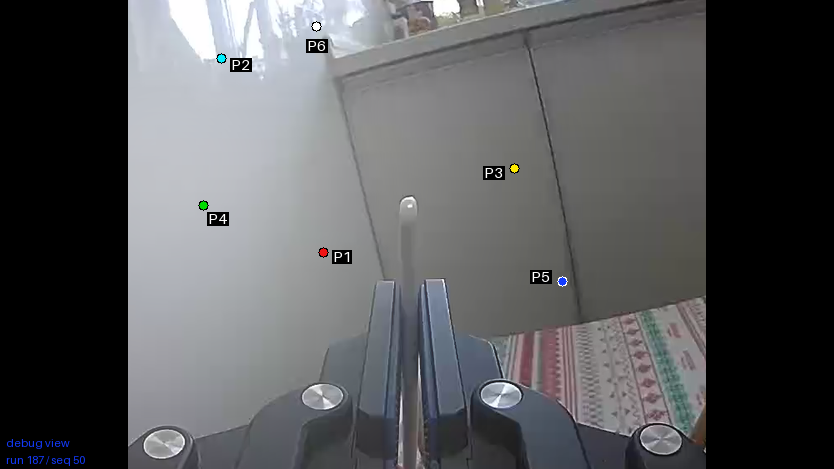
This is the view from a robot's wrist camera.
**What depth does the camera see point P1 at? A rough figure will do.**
89 cm.

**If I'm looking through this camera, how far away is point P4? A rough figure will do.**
60 cm.

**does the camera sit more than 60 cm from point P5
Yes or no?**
Yes.

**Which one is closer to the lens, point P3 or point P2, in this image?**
Point P2.

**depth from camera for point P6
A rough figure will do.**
99 cm.

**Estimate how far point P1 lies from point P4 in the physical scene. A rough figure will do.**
31 cm.

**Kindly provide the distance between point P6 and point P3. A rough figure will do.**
50 cm.

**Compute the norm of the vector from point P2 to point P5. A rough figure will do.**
78 cm.

